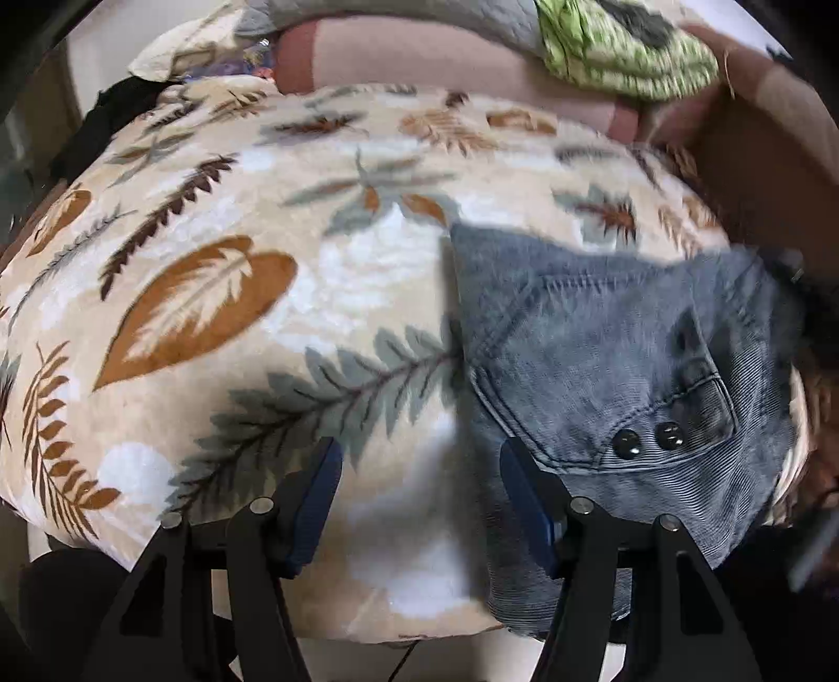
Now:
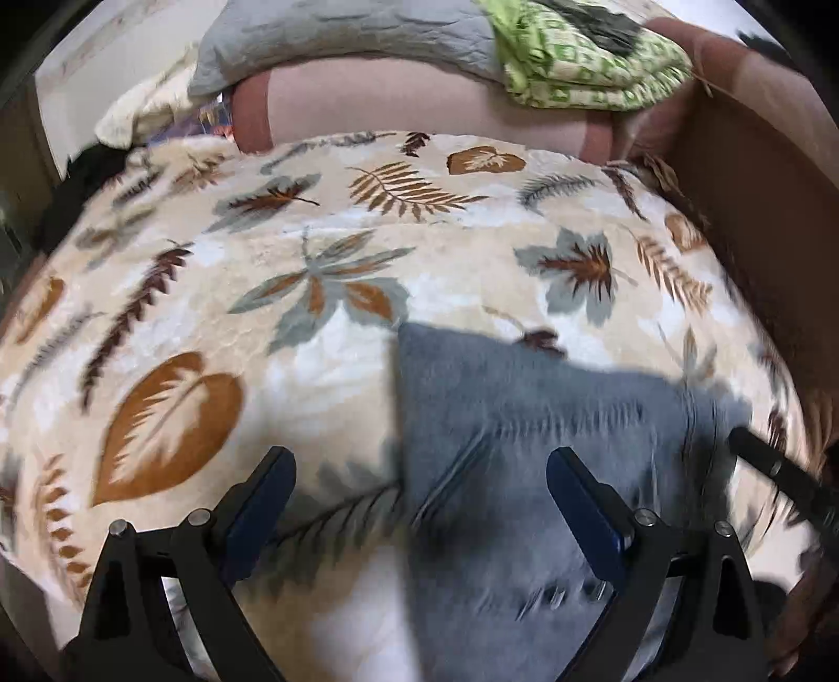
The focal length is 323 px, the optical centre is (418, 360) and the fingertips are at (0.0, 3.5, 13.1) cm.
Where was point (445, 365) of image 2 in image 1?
[493, 248]
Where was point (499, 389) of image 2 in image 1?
[542, 256]
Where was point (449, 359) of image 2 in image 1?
[496, 244]
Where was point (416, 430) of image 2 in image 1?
[470, 296]
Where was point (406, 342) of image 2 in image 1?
[458, 236]
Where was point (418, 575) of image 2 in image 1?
[478, 437]
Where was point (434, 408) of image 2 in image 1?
[485, 274]
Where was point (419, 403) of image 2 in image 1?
[471, 275]
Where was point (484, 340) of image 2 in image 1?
[529, 238]
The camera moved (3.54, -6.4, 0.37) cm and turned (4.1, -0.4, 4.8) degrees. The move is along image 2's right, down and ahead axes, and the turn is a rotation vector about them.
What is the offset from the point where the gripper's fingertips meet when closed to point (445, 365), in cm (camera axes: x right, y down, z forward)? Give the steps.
In image 1: (493, 248)
Lens distortion: too large to triangulate
Estimated depth ≈ 18.7 cm
Right of the camera = (x - centre x) * depth / focal length = (445 - 418) * 18.7 / 323 = 1.6 cm
Down from the camera = (y - centre y) * depth / focal length = (365 - 360) * 18.7 / 323 = 0.3 cm
Offset = (right, down, depth) - fingertips = (1.6, 0.3, 18.7) - (0.0, 3.5, 13.1) = (1.6, -3.2, 5.6) cm
Is that point where the fingertips would close? no
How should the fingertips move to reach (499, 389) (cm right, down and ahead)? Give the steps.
In image 1: (542, 256)
Lens distortion: too large to triangulate
Estimated depth ≈ 17.6 cm
Right of the camera ≈ 4.6 cm
Down from the camera ≈ 1.6 cm
Offset = (right, down, depth) - fingertips = (4.6, 1.6, 17.6) - (0.0, 3.5, 13.1) = (4.6, -1.9, 4.5) cm
Is that point where the fingertips would close? no
